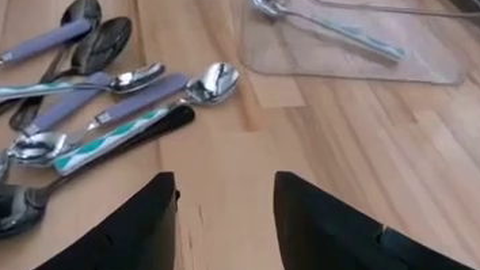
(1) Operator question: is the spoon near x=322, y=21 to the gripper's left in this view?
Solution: no
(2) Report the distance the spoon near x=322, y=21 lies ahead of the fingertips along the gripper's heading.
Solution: Around 11.4 in forward.
